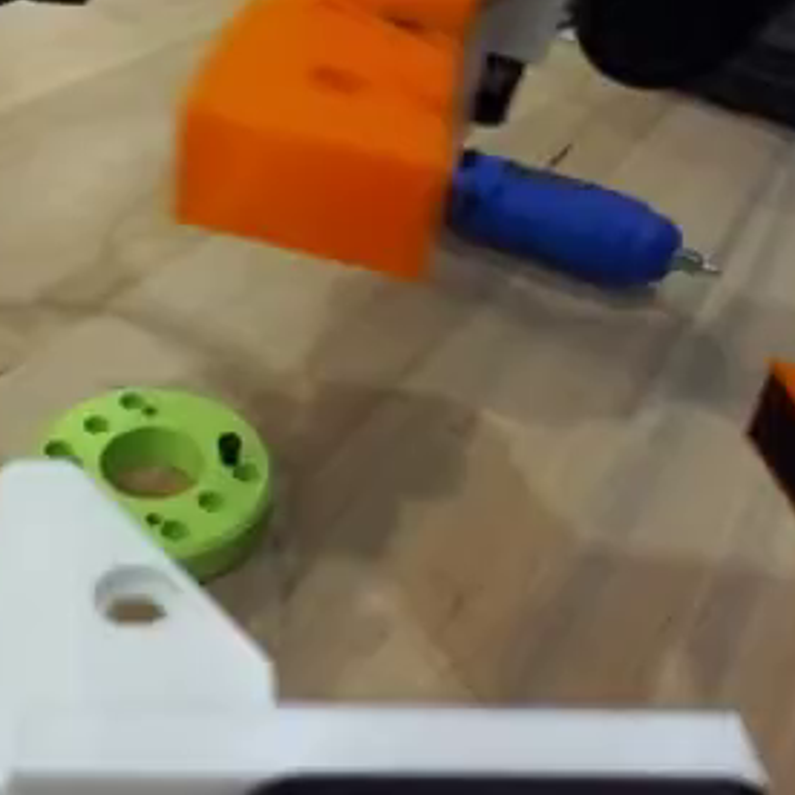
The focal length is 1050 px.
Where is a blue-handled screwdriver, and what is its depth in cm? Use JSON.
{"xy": [563, 223], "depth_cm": 51.4}
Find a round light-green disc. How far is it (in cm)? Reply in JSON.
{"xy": [159, 473], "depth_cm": 37.3}
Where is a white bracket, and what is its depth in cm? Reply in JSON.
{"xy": [113, 646], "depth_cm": 8.0}
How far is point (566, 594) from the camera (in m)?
0.362
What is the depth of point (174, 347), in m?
0.443
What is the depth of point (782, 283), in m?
0.547
